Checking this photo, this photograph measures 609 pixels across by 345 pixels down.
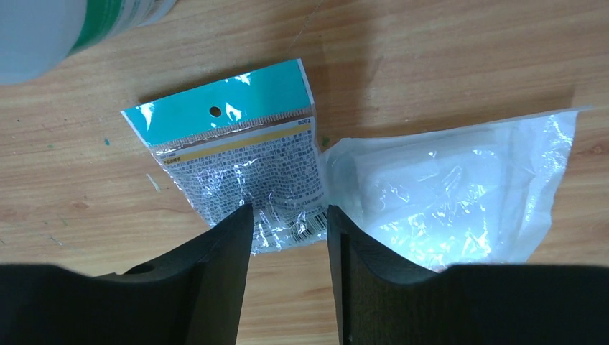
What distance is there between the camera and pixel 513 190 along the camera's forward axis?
134mm

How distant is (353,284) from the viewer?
7.9cm

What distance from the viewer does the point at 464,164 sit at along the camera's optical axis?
0.131m

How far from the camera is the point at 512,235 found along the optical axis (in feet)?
0.483

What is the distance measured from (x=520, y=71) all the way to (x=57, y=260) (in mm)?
279

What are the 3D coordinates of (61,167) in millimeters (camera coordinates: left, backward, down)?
(122, -155, -2)

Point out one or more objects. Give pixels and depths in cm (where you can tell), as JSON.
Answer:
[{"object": "teal-topped packet", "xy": [237, 154], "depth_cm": 13.0}, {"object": "clear pouch", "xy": [438, 194]}, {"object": "white bottle", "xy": [64, 29], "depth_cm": 5.8}]

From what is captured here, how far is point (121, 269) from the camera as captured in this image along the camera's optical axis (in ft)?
0.672

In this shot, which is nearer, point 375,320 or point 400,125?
point 375,320

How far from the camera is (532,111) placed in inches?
5.06

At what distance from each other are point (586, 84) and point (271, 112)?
125 millimetres

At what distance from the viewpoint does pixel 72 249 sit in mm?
194

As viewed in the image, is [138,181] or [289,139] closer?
[289,139]

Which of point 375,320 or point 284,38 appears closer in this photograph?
point 375,320

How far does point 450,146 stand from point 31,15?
134 millimetres

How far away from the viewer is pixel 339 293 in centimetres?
10.7

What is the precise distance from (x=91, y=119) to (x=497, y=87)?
175 mm

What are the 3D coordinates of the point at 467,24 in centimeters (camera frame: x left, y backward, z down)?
(-5.9, -11.0, -5.2)
